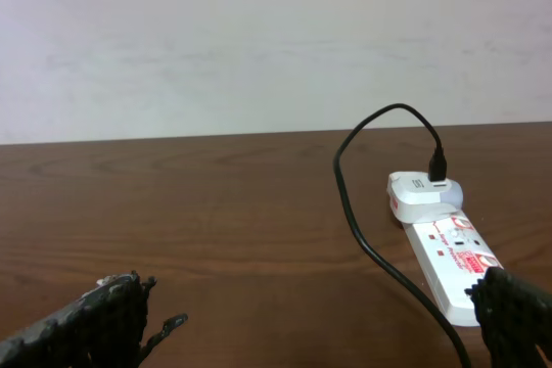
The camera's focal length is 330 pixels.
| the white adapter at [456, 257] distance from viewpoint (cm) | 29.4 |
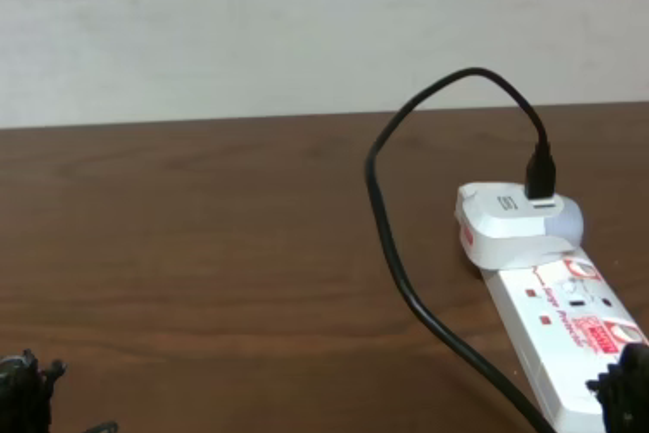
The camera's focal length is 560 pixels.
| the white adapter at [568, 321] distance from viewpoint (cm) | 29.8 |
